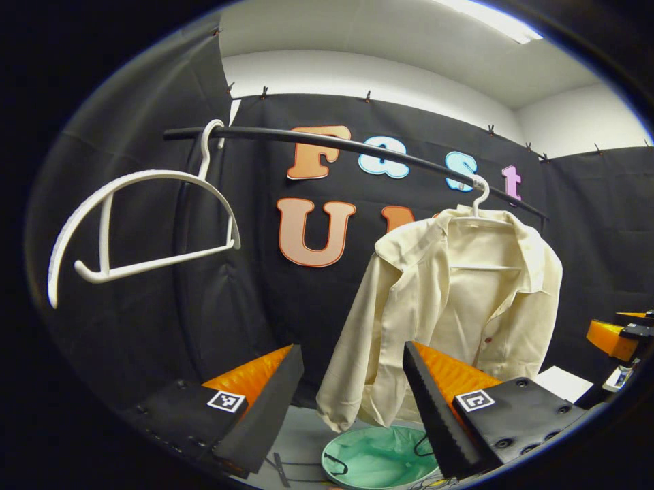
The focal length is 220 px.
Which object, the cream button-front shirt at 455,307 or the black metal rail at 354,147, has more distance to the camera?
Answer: the cream button-front shirt
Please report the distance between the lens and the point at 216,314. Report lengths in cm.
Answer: 83.1cm
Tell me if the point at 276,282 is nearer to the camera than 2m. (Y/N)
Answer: Y
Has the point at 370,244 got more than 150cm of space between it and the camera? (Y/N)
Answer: N
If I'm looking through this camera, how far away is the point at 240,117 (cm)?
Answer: 88.5cm
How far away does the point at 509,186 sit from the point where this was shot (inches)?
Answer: 35.3in
